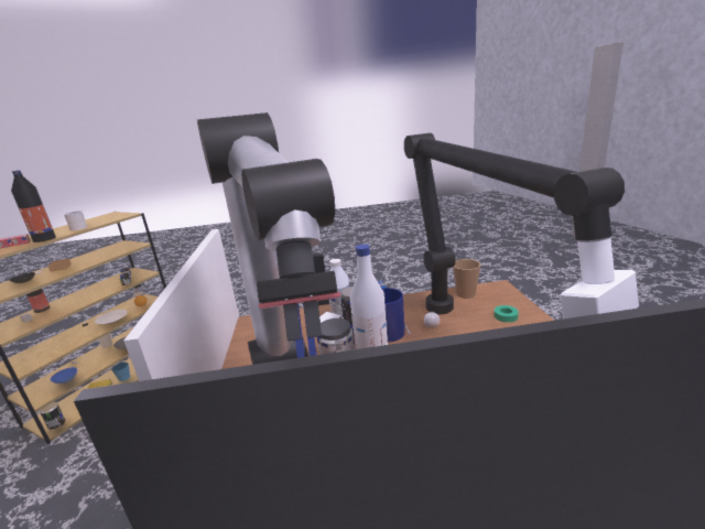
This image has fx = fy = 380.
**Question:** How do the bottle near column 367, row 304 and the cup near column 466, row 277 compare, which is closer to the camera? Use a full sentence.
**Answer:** In this photo, of the bottle near column 367, row 304 and the cup near column 466, row 277, the one closer to the camera is the bottle.

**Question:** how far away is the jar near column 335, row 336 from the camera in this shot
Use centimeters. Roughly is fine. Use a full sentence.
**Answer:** Seen from the camera, the jar near column 335, row 336 lies at a depth of 88 centimetres.

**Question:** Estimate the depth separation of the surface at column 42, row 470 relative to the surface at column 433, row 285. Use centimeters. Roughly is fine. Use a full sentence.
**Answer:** Subtracting the depth of the surface at column 433, row 285 from that of the surface at column 42, row 470 gives 57 centimetres.

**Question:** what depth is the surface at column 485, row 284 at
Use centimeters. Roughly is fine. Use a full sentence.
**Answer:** The depth of the surface at column 485, row 284 is 125 centimetres.

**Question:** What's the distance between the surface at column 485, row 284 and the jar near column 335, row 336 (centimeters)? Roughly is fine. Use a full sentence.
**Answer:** The 3D distance between the surface at column 485, row 284 and the jar near column 335, row 336 comes to 61 centimetres.

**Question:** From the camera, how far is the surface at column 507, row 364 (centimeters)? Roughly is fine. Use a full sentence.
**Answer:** The distance between the camera and the surface at column 507, row 364 comes out to 49 centimetres.

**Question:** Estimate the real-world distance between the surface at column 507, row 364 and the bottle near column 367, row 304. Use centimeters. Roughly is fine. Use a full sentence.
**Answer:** The direct distance between the surface at column 507, row 364 and the bottle near column 367, row 304 works out to 37 centimetres.

